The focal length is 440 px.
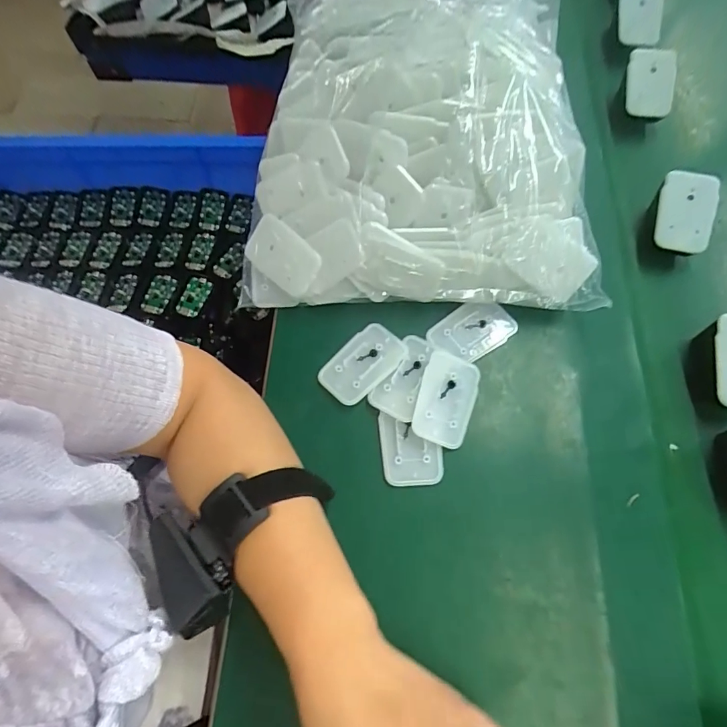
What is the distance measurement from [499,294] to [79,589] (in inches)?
12.56

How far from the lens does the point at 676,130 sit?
0.412 metres

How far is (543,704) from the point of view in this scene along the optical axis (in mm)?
270

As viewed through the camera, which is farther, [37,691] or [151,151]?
[151,151]

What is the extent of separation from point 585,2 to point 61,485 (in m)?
0.660

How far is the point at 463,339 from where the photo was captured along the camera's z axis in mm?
359

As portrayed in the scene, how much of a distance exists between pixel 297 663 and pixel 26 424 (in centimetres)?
17.8

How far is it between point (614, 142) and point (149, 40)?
26.01 inches

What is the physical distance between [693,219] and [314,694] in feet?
1.410

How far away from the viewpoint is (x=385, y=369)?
347mm

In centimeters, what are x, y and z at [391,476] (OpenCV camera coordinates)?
(2.1, 8.3, 32.4)

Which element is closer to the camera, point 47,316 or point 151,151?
point 47,316

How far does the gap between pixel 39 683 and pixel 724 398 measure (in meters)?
0.436

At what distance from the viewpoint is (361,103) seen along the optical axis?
307mm

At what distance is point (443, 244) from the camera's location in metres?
0.346

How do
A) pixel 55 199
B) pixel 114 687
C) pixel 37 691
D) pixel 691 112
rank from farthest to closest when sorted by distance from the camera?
pixel 55 199
pixel 691 112
pixel 114 687
pixel 37 691

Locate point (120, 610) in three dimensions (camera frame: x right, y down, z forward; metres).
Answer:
(-0.120, 0.122, 0.218)

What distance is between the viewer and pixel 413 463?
325mm

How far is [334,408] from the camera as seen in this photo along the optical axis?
34.4 cm

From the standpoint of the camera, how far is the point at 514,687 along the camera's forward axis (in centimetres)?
27.3

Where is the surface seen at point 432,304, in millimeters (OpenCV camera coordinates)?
(56, -48, 361)

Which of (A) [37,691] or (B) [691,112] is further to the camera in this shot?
(B) [691,112]

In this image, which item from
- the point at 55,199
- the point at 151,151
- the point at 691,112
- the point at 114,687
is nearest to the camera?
the point at 114,687
